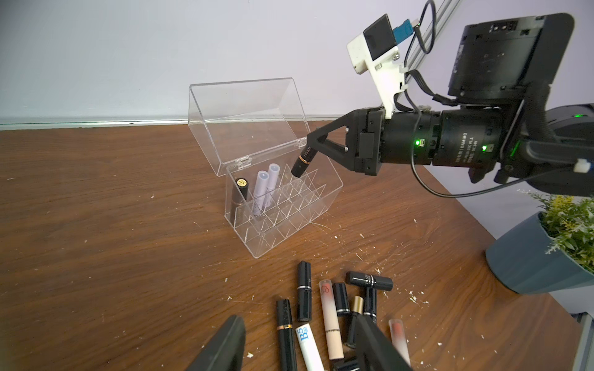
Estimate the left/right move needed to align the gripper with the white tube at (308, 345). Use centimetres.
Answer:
1.3 to the right
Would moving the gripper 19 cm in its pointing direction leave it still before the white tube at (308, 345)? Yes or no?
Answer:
No.
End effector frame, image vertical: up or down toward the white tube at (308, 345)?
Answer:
down
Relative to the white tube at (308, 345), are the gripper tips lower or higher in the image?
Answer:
Higher.
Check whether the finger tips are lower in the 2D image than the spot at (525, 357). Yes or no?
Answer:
No.
